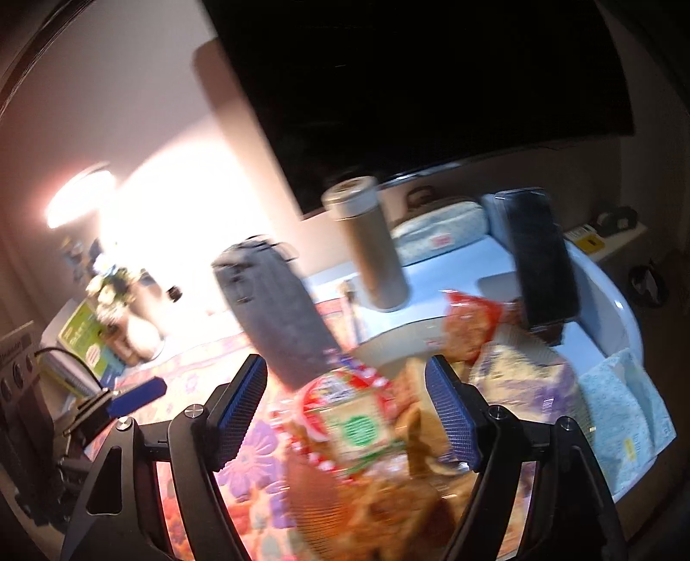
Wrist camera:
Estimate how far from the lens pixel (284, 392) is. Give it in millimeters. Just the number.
358
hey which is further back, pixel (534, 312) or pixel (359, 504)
pixel (534, 312)
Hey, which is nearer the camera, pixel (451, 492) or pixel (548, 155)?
pixel (451, 492)
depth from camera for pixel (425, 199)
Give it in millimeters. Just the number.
500
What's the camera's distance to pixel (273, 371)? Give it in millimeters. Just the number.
295
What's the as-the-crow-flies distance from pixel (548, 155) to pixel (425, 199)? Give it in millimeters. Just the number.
368
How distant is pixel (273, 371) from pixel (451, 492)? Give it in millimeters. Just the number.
231
